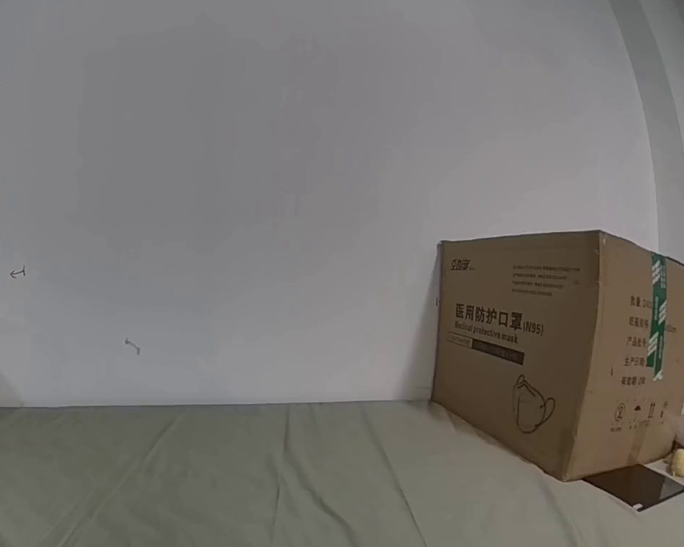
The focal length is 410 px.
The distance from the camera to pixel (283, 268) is 1.13 meters.
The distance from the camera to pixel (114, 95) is 0.98 meters.
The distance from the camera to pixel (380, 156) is 1.24 meters.
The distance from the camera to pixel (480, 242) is 1.12 meters.
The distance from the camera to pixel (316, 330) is 1.16 meters.
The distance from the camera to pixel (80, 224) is 0.95 meters.
